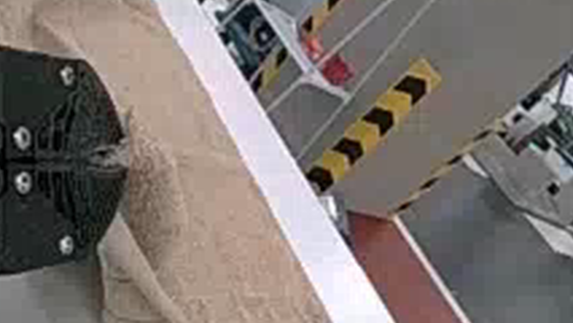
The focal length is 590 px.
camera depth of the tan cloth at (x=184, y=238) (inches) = 14.5
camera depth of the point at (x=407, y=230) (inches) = 130.7
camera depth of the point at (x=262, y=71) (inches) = 113.8
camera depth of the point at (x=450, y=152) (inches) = 113.1
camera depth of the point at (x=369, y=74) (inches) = 93.5
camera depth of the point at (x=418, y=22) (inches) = 93.1
